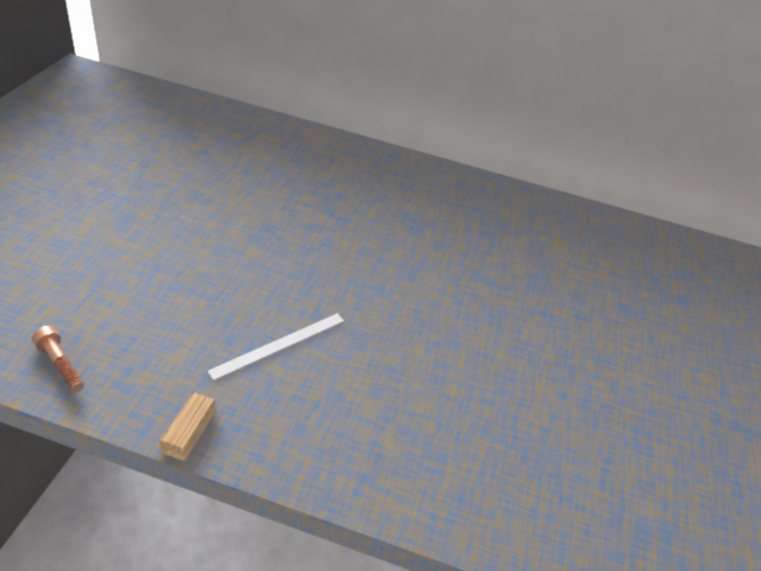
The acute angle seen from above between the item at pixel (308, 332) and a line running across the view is 37 deg.
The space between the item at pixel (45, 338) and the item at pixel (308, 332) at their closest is 0.109 meters.
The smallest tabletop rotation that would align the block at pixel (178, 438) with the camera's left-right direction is 72 deg.
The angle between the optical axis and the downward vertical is 47 deg.
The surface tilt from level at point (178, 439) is 2 deg.
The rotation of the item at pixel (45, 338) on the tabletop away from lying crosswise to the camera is 50 deg.
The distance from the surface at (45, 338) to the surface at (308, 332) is 0.247 meters.
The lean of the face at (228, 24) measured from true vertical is 0 deg.
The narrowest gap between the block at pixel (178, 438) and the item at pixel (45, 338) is 0.094 meters.
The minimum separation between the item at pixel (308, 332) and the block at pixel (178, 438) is 0.030 meters.
